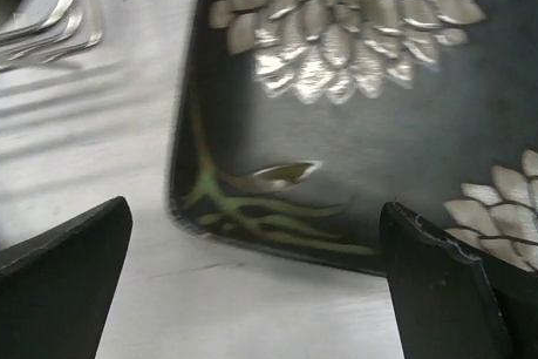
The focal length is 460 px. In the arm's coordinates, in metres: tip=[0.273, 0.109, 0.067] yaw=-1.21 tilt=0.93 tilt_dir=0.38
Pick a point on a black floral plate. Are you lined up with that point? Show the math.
Black floral plate: at (426, 42)
Going straight down, the gripper lands at: (260, 206)
Offset right in the picture ≈ 0.068 m
Offset up in the picture ≈ 0.068 m
Picture right, in the arm's axes = (cos(yaw), sin(yaw)) = (cos(-1.21), sin(-1.21)) = (0.353, -0.936)
Picture up, in the arm's axes = (-sin(yaw), cos(yaw)) = (0.936, 0.353)
Move = offset right × picture right + offset up × picture up = 0.068 × (0.353, -0.936) + 0.068 × (0.936, 0.353) = (0.088, -0.040) m
New position = tip + move = (0.273, 0.109) + (0.088, -0.040) = (0.361, 0.069) m
Distance to move = √(0.088² + (-0.040)²) = 0.097 m
Lined up (within 0.02 m)? 0.097 ≥ 0.02, so no
